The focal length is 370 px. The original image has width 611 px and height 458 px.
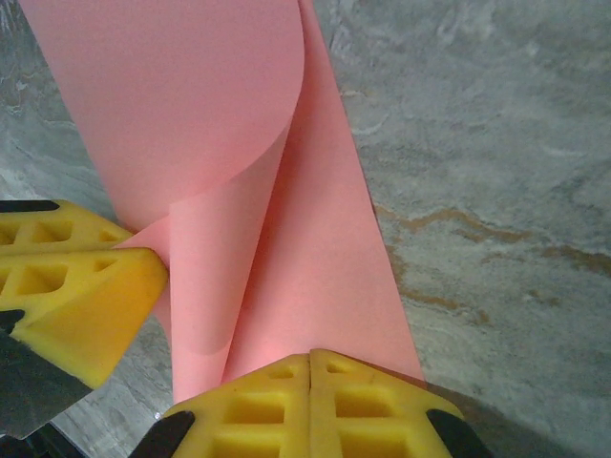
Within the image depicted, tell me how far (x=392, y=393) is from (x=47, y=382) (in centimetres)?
9.1

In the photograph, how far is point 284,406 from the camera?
0.070 m

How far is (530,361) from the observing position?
0.061m

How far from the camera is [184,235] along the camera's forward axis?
3.25 inches

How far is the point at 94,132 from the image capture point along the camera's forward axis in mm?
123

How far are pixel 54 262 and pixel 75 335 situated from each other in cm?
2.1

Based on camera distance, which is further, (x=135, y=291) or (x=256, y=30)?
(x=135, y=291)

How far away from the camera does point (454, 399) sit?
7.3 cm

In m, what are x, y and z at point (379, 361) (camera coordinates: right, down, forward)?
(0.016, 0.028, 0.080)

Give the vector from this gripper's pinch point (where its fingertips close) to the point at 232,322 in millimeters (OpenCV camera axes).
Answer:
(-21, -10, 6)

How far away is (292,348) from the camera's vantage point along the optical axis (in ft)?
0.311

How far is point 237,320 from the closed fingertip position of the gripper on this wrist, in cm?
2.5

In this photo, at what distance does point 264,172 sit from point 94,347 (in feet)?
0.232

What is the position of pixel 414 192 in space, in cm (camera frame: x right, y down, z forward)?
(1.9, -0.6, 6.4)

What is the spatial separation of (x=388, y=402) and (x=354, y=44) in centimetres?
6.4

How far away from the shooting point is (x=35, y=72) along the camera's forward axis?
0.441 ft

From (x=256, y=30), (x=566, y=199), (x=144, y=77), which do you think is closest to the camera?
(x=566, y=199)

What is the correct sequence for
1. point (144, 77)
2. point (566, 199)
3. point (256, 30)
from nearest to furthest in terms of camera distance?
1. point (566, 199)
2. point (256, 30)
3. point (144, 77)

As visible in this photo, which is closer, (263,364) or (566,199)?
(566,199)

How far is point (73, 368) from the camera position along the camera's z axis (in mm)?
100

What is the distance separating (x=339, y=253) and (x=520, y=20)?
1.88 inches

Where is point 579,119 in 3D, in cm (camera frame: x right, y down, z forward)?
(3.5, -1.4, 4.7)

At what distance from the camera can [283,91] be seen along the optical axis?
0.236ft

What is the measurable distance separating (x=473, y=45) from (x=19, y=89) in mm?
171

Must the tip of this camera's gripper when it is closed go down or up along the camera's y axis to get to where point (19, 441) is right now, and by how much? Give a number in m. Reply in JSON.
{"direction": "down", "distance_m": 0.176}

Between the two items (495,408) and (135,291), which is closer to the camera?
(495,408)

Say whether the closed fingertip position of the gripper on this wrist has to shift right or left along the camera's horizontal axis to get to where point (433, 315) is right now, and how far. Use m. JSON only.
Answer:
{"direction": "right", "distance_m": 0.023}
